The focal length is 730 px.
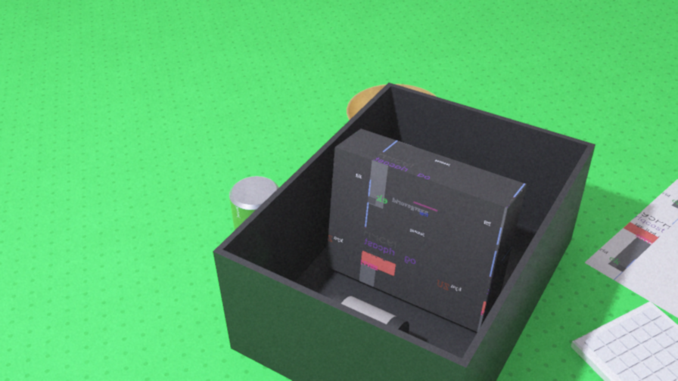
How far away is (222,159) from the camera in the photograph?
1.207m

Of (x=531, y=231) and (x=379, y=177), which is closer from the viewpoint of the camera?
(x=379, y=177)

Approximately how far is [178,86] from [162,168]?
250 millimetres

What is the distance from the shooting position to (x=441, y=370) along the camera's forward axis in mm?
700

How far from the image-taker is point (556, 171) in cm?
98.2

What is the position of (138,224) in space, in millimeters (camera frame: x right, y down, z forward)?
(-297, 51, 1088)

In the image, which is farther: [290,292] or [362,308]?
[362,308]

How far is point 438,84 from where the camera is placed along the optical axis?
4.491 ft

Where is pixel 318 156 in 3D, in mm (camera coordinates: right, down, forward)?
(-26, -43, 928)

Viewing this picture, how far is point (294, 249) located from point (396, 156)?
7.32 inches

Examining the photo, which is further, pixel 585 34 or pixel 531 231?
pixel 585 34

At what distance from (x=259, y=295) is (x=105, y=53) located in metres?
0.876

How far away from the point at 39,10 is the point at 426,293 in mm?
1184

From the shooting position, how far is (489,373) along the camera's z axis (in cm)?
80.9

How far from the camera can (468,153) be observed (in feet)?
3.427

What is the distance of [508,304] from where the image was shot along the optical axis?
2.497ft

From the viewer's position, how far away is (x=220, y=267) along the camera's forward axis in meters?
0.811
